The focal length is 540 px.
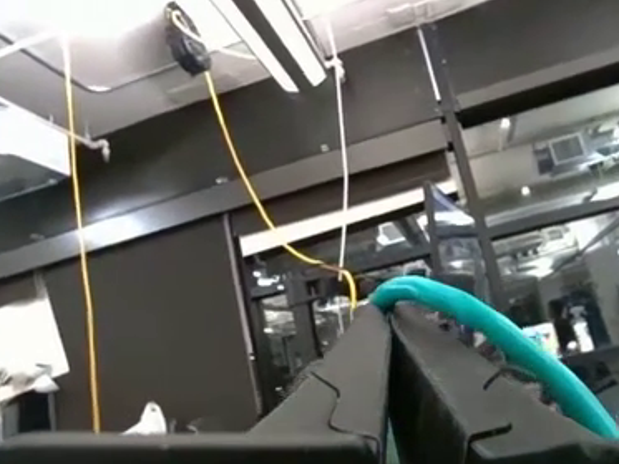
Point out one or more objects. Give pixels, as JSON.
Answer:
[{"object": "cord", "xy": [511, 337]}]

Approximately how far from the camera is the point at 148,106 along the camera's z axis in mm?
3853

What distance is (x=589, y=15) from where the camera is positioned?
11.476 feet

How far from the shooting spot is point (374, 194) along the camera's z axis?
11.851ft

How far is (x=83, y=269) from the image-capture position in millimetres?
3801

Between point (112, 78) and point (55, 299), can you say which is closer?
point (112, 78)

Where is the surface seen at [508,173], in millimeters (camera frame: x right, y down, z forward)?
(1385, -407, 3685)

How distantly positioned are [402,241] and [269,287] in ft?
3.123

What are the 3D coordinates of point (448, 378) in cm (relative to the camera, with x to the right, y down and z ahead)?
(1.9, 2.0, 7.2)

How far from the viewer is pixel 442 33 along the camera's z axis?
367.9 centimetres

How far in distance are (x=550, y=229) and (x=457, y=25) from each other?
1531mm

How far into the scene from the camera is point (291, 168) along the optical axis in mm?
3682

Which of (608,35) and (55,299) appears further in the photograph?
(55,299)

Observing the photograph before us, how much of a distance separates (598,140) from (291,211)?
2.155m

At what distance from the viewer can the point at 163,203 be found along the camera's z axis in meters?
3.782

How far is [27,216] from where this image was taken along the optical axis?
4.002 metres

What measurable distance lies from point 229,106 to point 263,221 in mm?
869
